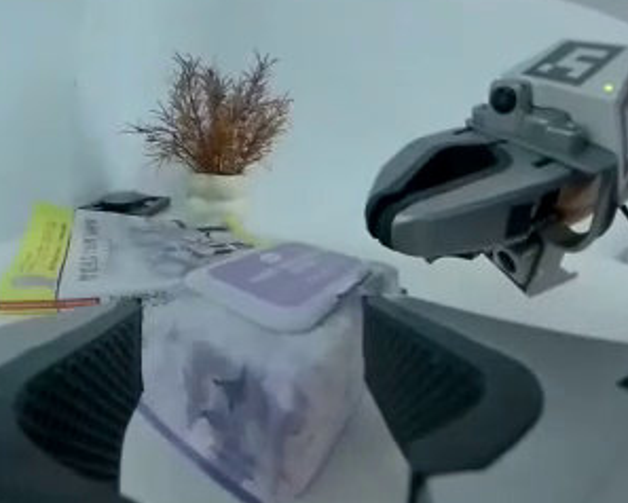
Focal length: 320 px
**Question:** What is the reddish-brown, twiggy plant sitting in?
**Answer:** The plant is in a pale, cream-coloured pot.

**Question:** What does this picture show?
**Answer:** A gripper's dark jaws are around a purple and white pack on a white surface, with a second robot gripper, a potted plant and some printed items behind it.

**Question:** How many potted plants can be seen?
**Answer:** Just one

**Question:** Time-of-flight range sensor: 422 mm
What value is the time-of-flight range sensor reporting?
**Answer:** 422 mm

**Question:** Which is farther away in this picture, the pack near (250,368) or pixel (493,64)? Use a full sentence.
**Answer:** Measured from the camera, the farther of the pack near (250,368) and pixel (493,64) is pixel (493,64).

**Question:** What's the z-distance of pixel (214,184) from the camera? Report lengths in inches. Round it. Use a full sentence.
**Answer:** From the lens, pixel (214,184) is about 18 inches away.

